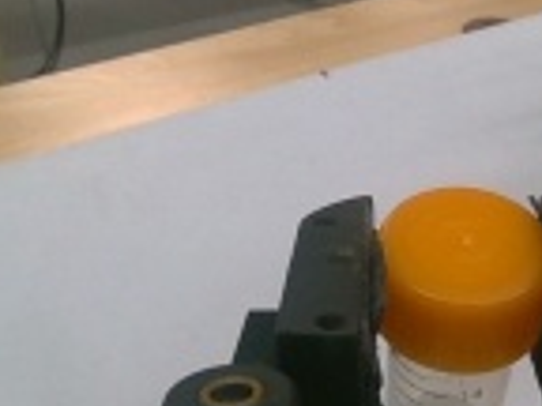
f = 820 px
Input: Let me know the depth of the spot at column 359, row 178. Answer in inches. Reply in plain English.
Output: The estimated depth of the spot at column 359, row 178 from the camera is 16.2 in.
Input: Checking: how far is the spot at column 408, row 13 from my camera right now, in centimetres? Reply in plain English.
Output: The spot at column 408, row 13 is at a depth of 58.5 cm.
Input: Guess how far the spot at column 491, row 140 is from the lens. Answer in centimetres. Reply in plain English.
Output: The camera sees the spot at column 491, row 140 at a depth of 43.5 cm.
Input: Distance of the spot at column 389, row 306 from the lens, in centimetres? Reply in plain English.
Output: The camera is separated from the spot at column 389, row 306 by 9.9 cm.
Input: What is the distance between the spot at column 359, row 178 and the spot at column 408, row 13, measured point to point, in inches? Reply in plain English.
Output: The spot at column 359, row 178 and the spot at column 408, row 13 sit about 8.7 in from each other.
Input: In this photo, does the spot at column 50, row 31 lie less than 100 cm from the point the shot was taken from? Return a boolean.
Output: false
